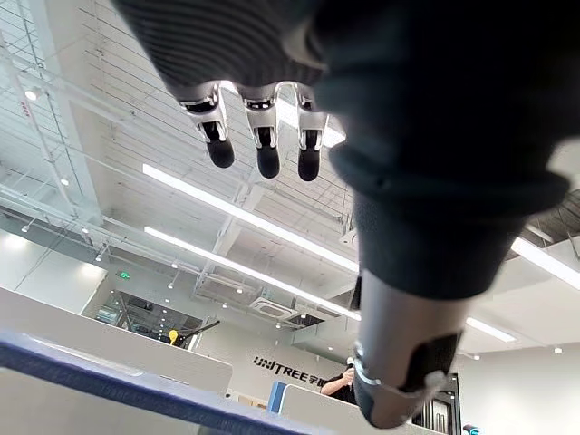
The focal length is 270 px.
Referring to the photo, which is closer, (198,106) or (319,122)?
(198,106)

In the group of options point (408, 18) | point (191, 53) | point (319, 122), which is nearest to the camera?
point (408, 18)

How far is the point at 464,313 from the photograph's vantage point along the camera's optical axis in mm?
60

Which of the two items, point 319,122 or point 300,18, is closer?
point 300,18

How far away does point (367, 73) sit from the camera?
1.78 inches

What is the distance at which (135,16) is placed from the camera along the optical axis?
0.05m

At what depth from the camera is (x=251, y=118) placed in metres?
0.14

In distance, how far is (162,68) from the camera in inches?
2.63

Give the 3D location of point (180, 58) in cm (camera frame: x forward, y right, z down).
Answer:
(6.2, -2.6, -3.8)

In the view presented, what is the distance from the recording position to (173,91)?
0.08 meters

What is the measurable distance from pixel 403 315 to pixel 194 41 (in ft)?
0.24

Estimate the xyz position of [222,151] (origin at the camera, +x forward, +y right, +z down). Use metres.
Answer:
(0.174, -0.047, -0.046)

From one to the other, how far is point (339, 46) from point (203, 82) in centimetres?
4.3

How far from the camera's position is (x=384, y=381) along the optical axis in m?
0.07

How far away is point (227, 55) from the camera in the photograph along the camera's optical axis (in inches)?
2.41

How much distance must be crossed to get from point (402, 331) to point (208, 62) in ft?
0.25

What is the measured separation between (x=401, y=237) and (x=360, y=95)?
0.03m

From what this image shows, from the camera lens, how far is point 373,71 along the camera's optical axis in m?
0.04

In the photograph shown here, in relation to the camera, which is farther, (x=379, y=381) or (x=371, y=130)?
(x=379, y=381)

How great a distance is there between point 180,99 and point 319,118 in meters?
0.06

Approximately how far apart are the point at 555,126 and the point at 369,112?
0.03 metres

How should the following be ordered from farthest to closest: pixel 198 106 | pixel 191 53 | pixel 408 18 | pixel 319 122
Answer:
pixel 319 122 > pixel 198 106 > pixel 191 53 > pixel 408 18

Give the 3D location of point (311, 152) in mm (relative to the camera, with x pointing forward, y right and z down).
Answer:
(171, 9, -45)
